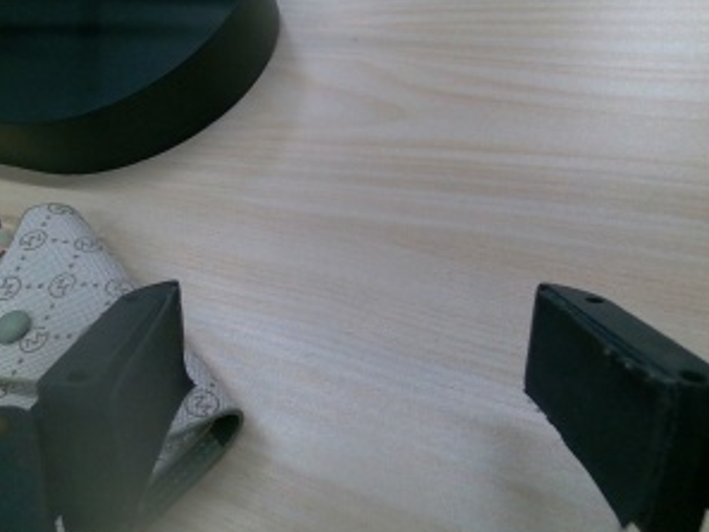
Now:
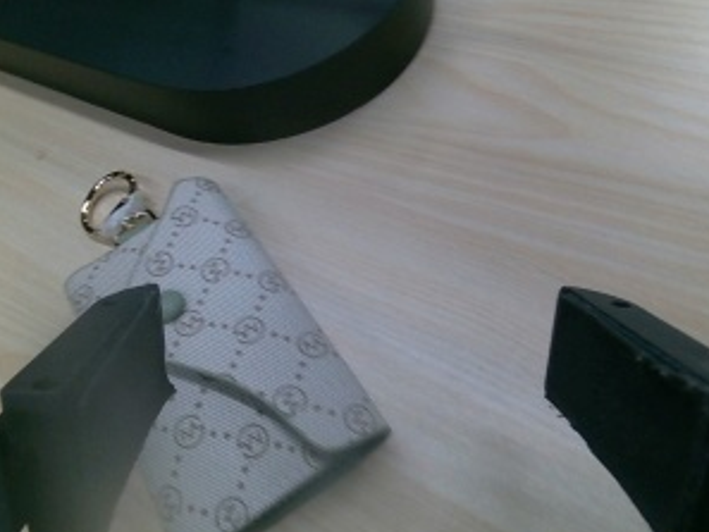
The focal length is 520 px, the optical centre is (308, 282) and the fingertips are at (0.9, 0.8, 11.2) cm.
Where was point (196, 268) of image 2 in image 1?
[44, 286]
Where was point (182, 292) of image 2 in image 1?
[28, 311]
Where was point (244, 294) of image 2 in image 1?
[91, 303]
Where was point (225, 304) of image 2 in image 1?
[71, 315]
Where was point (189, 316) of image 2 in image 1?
[35, 332]
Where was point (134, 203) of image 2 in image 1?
out of view
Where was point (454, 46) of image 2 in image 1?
[297, 54]
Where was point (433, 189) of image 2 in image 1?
[285, 184]
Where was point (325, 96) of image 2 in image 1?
[175, 112]
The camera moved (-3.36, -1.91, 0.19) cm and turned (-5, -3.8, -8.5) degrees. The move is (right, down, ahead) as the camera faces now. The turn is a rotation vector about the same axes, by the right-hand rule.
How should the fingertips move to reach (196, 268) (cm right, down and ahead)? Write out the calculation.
Match in image 1: (44, 286)
Lens distortion: small
Without the rotation = (44, 286) rotated by (5, 3.8, 8.5) degrees = (90, 206)
Parallax in x = 90 − 196 = -106 px
Pixels from centre = 90 − 308 = -218 px
Depth = (focal length × move right − pixels from centre × move ahead) ÷ parallax = (520 × (-3.36) − (-218) × 0.19) ÷ (-106) = (-1747.2 − (-41.42)) ÷ (-106) = -1705.78 ÷ (-106) = 16.1 cm
Right of the camera = (x − centre x) × depth ÷ focal length = (196 − 308) × 16.1 ÷ 520 = -3.5 cm
Down from the camera = (y − centre y) × depth ÷ focal length = (268 − 282) × 16.1 ÷ 520 = -0.4 cm
Offset = (right, down, depth) − fingertips = (-3.5, -0.4, 16.1) − (0.9, 0.8, 11.2) = (-4.4, -1.2, 4.9) cm
Between the fingers? no
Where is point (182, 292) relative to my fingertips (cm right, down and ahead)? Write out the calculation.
Match in image 1: (28, 311)
Lens distortion: small
Without the rotation = (28, 311) rotated by (5, 3.8, 8.5) degrees = (72, 228)
Parallax in x = 72 − 182 = -110 px
Pixels from centre = 72 − 308 = -236 px
Depth = (focal length × move right − pixels from centre × move ahead) ÷ parallax = (520 × (-3.36) − (-236) × 0.19) ÷ (-110) = (-1747.2 − (-44.84)) ÷ (-110) = -1702.36 ÷ (-110) = 15.5 cm
Right of the camera = (x − centre x) × depth ÷ focal length = (182 − 308) × 15.5 ÷ 520 = -3.8 cm
Down from the camera = (y − centre y) × depth ÷ focal length = (292 − 282) × 15.5 ÷ 520 = 0.3 cm
Offset = (right, down, depth) − fingertips = (-3.8, 0.3, 15.5) − (0.9, 0.8, 11.2) = (-4.7, -0.5, 4.3) cm
Between the fingers? no
